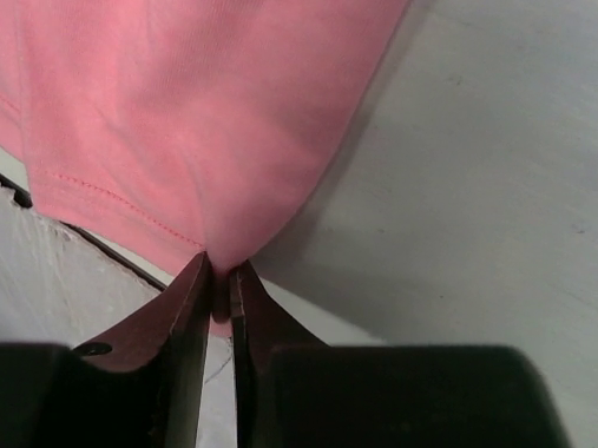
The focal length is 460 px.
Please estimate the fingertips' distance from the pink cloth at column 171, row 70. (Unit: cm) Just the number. 6.4
